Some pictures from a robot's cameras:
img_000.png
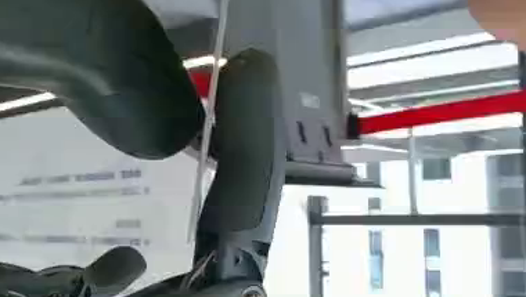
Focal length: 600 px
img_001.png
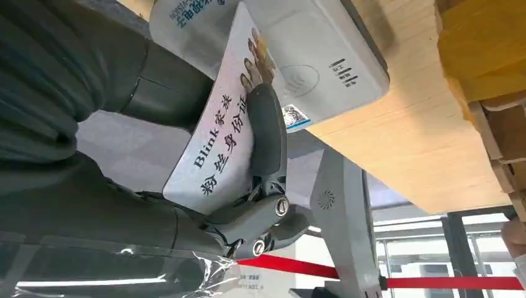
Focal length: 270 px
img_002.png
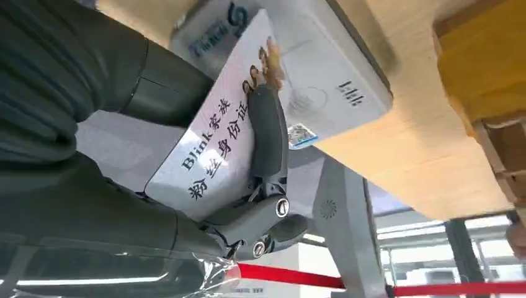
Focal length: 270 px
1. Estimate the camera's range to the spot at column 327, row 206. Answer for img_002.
~1.3 meters
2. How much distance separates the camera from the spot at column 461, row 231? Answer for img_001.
~2.6 meters
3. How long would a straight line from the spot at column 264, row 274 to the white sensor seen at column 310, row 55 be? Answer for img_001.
~3.0 meters
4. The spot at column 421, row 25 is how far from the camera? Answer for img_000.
~3.2 meters
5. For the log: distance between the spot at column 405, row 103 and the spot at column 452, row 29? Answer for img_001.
~0.1 meters
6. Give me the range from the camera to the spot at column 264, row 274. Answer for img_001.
~2.8 meters
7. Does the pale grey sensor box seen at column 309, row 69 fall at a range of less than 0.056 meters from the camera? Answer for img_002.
No
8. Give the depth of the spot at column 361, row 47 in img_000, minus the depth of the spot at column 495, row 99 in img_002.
3.3 meters
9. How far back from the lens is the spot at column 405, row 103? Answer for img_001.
~0.2 meters
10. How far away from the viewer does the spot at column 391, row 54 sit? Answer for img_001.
~0.2 meters
